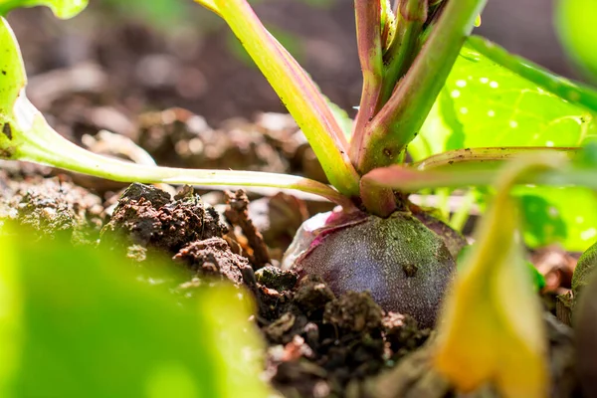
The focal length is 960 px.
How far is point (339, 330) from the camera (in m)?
0.281
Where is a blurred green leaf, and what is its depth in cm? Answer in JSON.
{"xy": [495, 305], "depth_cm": 23.4}
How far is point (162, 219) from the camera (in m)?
0.311
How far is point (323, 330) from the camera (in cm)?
28.5
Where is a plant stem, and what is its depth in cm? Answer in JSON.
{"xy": [130, 172], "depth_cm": 31.6}
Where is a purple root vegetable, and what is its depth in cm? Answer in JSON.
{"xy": [378, 258], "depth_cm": 31.8}
